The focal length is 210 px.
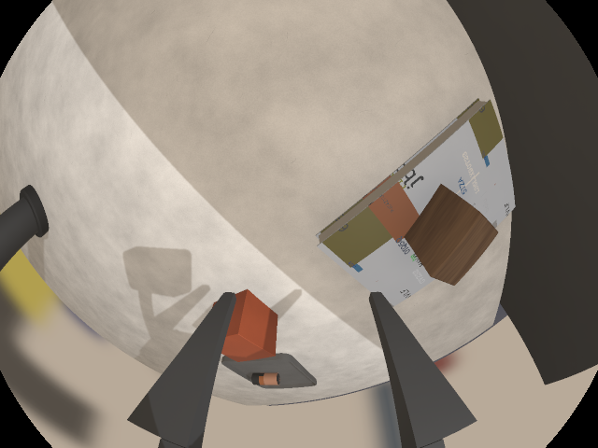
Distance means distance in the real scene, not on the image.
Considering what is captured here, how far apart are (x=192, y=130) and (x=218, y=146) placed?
0.073ft

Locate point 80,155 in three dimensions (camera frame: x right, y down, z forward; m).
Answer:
(-0.215, -0.068, 0.114)

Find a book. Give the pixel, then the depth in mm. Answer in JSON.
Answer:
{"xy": [406, 194], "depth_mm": 129}

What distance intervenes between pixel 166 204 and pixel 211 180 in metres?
0.049

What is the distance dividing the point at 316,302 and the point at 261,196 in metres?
0.129

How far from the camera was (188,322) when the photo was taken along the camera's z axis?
0.237 m

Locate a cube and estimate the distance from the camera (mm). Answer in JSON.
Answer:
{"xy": [250, 329], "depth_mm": 167}

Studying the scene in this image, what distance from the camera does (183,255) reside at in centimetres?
17.4

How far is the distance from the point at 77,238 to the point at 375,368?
57.2cm

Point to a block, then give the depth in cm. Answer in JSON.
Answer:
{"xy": [449, 236], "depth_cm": 10.4}

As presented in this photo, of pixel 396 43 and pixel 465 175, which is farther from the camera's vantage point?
pixel 465 175

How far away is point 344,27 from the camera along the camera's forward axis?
8.5 centimetres

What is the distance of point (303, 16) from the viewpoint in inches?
3.20

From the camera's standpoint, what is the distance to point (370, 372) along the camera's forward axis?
1.179ft

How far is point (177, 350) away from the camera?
0.301m

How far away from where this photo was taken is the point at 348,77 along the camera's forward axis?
4.07 inches

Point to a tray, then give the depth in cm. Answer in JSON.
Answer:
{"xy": [279, 367], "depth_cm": 30.6}

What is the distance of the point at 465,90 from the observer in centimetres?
9.8

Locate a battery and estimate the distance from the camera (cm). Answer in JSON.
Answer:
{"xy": [265, 378], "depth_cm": 30.7}

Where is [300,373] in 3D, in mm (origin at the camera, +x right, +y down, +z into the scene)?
(3, 290, 328)

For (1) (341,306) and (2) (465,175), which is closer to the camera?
(2) (465,175)

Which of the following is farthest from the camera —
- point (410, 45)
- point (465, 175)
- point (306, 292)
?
point (306, 292)
